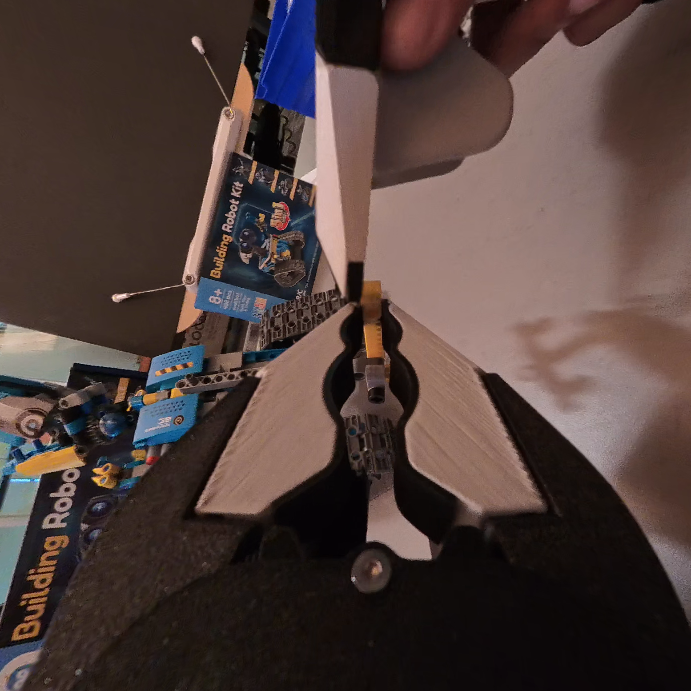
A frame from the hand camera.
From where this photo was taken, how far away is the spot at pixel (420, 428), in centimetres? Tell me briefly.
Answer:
7.9 cm or so.
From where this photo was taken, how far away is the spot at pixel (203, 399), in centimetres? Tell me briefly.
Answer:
25.4 cm or so.
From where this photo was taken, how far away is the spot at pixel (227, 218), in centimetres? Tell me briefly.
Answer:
42.8 cm or so.
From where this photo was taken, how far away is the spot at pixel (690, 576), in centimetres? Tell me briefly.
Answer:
10.3 cm or so.
